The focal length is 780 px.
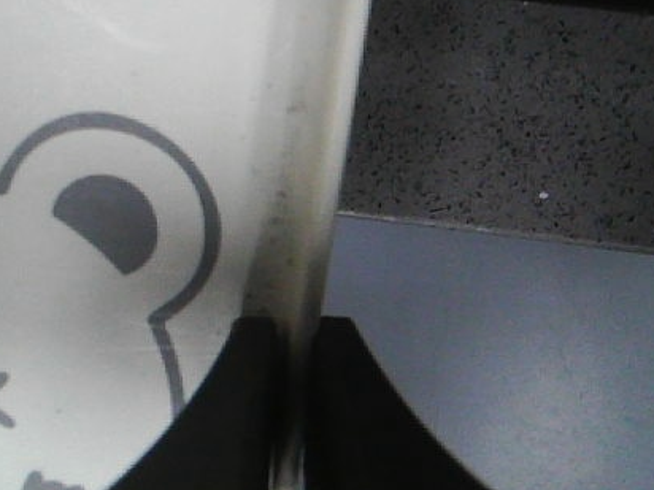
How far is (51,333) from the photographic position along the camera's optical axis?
12.9 cm

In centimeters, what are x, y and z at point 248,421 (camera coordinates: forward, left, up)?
(8.9, 0.9, -1.9)

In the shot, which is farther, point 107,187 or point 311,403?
point 107,187

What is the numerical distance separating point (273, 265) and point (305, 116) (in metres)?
0.025

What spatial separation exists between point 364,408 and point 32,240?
64 mm

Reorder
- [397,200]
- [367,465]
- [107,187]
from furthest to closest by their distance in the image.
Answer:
[397,200]
[107,187]
[367,465]

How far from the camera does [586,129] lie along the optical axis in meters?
0.285

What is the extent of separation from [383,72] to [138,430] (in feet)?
0.598

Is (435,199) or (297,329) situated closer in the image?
(297,329)

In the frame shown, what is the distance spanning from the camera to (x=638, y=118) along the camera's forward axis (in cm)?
28.5

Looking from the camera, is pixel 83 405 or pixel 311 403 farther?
pixel 83 405

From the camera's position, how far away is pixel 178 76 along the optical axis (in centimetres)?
12.1

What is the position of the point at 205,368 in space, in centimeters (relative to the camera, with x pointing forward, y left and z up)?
(12.9, 2.0, -2.0)

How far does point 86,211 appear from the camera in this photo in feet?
0.411

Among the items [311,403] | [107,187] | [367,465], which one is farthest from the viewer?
[107,187]

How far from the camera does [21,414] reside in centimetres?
13.1

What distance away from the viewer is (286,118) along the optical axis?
125 mm

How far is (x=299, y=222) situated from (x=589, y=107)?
0.190 m

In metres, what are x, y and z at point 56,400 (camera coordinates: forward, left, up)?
(0.131, 0.044, -0.025)

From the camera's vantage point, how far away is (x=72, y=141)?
0.122m

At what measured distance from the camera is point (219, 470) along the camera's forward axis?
0.078 m

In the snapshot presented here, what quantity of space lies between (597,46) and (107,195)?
8.44 inches

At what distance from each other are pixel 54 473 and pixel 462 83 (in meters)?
0.201
